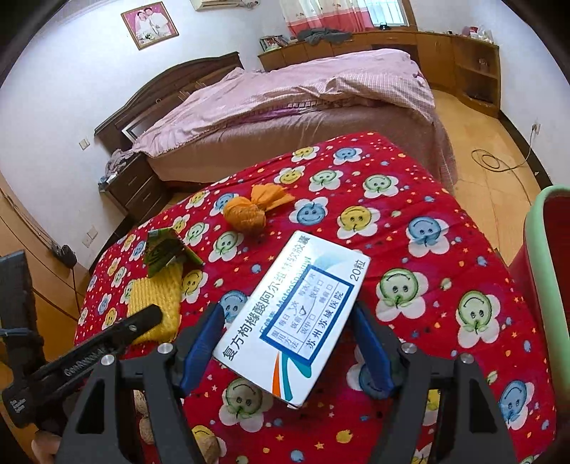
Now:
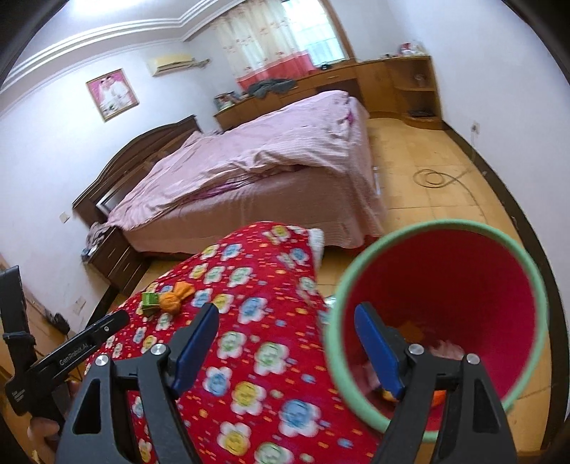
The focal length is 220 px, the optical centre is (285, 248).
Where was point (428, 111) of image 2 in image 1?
[485, 96]
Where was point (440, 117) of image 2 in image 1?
[497, 106]
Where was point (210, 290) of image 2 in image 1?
[325, 200]
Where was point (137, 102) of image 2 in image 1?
[176, 34]
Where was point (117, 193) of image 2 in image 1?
[145, 120]
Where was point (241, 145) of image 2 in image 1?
[300, 78]
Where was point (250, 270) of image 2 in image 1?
[395, 179]
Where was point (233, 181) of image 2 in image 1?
[295, 106]
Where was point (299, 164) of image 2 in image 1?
[382, 100]
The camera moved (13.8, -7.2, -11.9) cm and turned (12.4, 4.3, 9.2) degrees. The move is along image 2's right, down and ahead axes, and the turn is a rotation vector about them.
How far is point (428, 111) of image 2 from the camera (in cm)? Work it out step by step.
Same point in image 1: (485, 96)
Lens distortion: too large to triangulate
Depth by eye ≈ 167.8 cm
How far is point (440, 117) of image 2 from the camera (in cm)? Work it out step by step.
Same point in image 1: (497, 106)
Lens distortion: too large to triangulate
Depth by eye ≈ 150.9 cm
